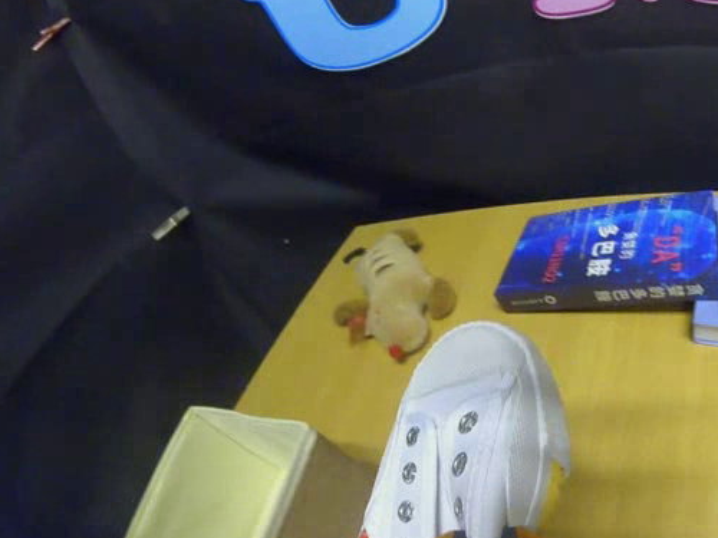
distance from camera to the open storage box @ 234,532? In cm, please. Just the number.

44.6

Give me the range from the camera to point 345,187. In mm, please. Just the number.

979

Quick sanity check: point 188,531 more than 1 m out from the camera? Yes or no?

no

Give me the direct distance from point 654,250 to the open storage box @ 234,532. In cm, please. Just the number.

59.3

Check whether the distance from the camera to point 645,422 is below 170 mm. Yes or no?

no

